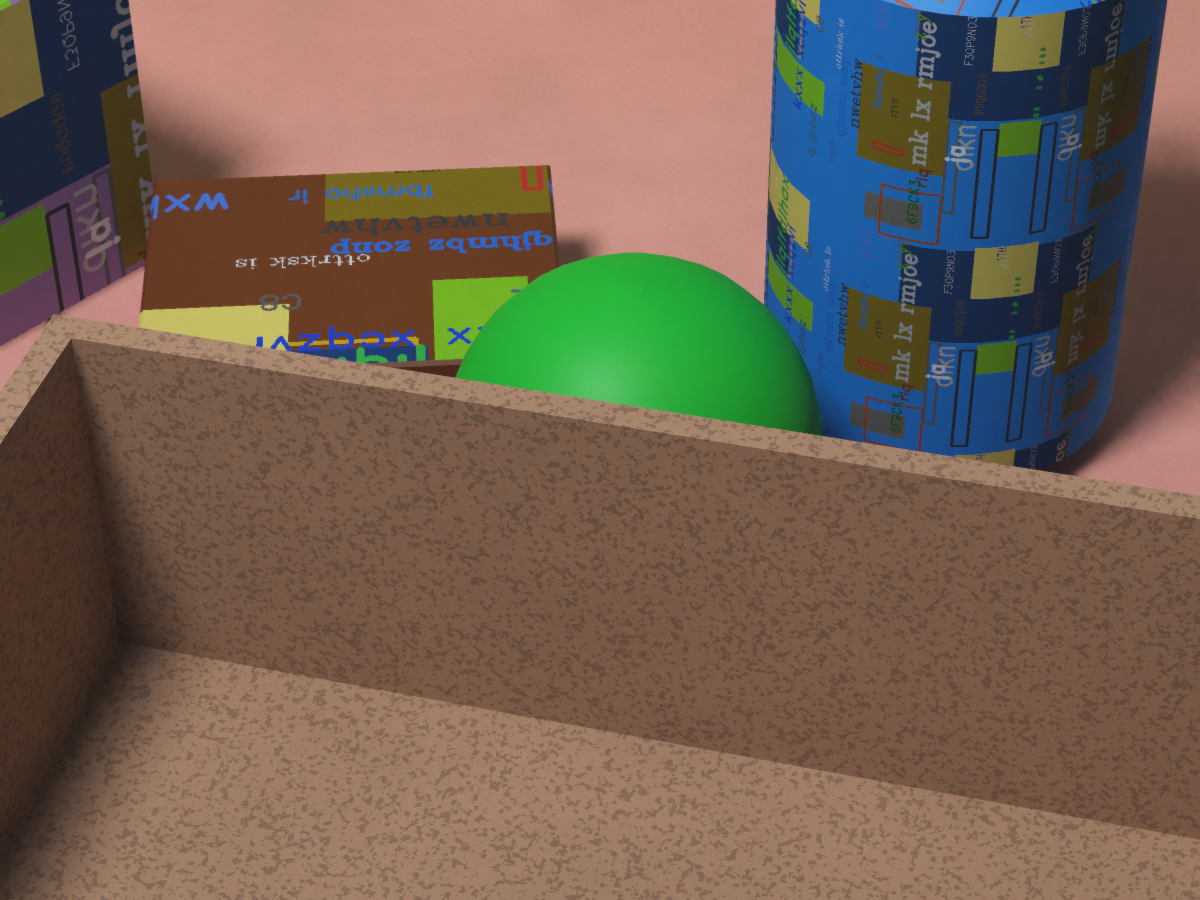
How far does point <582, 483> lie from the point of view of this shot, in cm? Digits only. 47.2
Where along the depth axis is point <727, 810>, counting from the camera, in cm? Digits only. 49.3
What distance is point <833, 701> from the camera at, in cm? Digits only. 48.9
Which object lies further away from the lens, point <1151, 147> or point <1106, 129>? point <1151, 147>
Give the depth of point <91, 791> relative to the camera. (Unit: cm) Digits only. 49.8
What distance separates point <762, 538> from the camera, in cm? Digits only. 47.0
